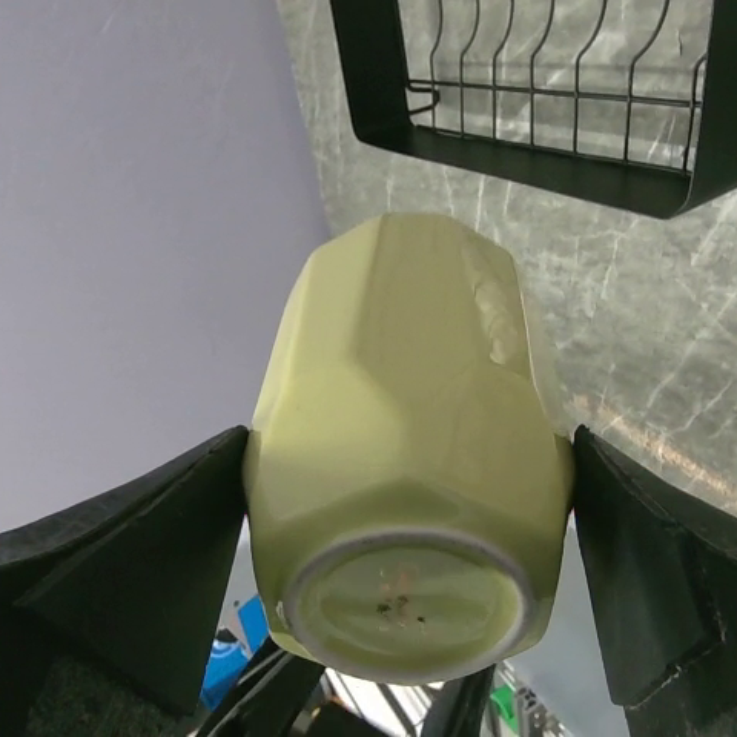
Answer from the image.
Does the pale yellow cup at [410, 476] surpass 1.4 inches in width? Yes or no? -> yes
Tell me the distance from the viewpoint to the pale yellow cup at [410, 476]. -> around 4.3 inches
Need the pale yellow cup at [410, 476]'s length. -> around 4.3 inches
